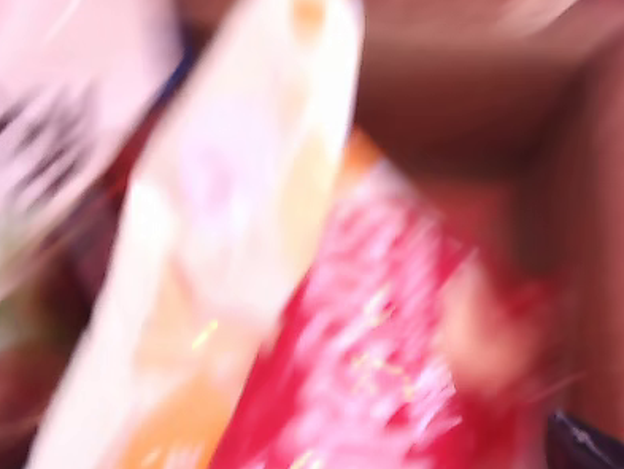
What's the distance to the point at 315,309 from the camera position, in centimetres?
15.7 cm
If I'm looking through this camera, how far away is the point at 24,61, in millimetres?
149 mm
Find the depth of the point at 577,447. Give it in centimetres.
11.5 cm
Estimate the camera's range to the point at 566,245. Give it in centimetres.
23.5 cm
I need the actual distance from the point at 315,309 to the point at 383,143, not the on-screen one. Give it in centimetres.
10.5 cm
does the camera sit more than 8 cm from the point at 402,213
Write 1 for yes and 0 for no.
1
